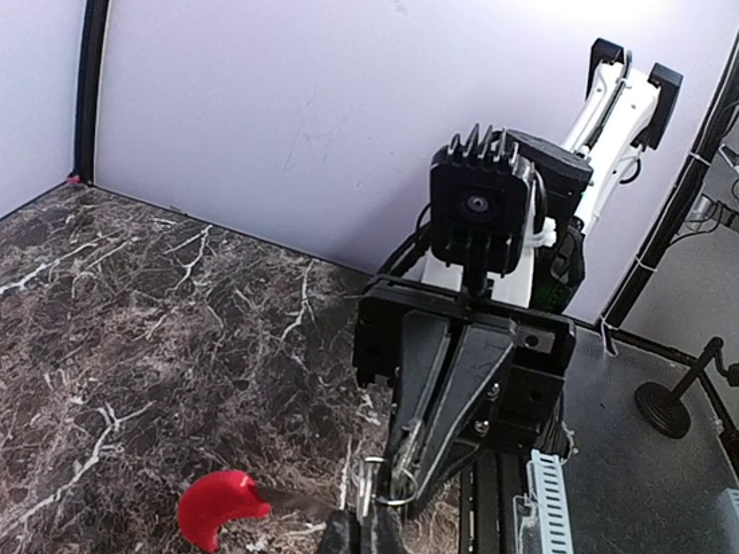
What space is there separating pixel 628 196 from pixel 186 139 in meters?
0.733

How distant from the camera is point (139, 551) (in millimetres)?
272

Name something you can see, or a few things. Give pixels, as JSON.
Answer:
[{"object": "band", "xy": [295, 501]}]

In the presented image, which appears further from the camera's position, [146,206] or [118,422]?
[146,206]

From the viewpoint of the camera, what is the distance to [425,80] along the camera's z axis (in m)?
0.618

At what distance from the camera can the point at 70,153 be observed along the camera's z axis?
0.701m

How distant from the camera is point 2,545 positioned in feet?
0.735

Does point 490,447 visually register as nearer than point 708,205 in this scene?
Yes

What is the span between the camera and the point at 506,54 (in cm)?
57.9

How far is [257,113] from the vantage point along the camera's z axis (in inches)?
26.65

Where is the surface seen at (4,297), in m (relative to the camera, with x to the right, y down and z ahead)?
(-0.430, 0.023, 0.423)

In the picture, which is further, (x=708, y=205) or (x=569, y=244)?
(x=708, y=205)

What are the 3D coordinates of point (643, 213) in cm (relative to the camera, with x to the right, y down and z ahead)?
(44.8, -10.5, 65.7)

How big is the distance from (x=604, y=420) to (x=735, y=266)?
20.24 inches

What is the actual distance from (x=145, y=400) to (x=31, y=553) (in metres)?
0.185

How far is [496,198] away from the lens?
153 millimetres

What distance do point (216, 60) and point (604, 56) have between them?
55.6cm

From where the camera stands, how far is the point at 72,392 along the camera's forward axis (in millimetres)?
366
